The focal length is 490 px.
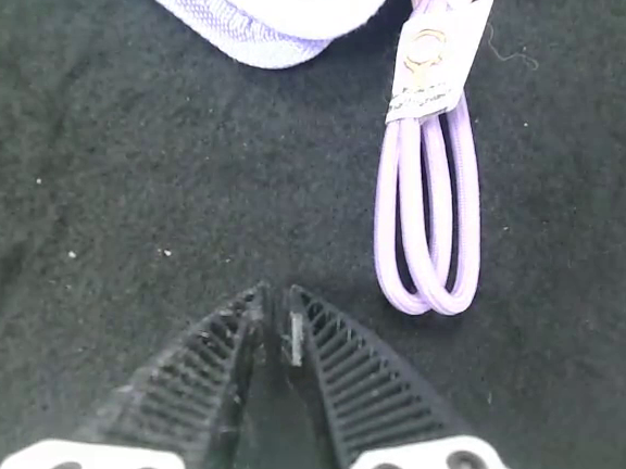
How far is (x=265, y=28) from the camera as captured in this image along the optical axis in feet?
0.483

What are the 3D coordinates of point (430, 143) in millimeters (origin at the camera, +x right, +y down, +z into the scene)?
(36, -27, 149)

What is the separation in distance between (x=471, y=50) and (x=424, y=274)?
0.064 m

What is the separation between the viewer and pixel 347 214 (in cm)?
15.2

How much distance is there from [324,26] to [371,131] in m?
0.034

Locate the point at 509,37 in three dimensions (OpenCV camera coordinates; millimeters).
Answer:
(65, -65, 164)

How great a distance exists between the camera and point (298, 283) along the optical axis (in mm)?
149

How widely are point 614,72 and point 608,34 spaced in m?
0.013

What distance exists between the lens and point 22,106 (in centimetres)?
14.1

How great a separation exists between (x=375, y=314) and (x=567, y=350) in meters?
0.065

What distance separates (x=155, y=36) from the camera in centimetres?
14.7

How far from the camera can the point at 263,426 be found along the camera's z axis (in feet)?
0.447

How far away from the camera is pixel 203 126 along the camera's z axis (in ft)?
0.485

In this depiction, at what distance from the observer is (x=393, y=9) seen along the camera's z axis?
15.8 cm

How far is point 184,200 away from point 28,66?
0.190 ft

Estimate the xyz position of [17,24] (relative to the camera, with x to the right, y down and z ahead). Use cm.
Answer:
(-8.5, -6.1, 14.2)

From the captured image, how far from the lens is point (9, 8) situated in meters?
0.142

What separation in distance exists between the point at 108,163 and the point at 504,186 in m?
0.123
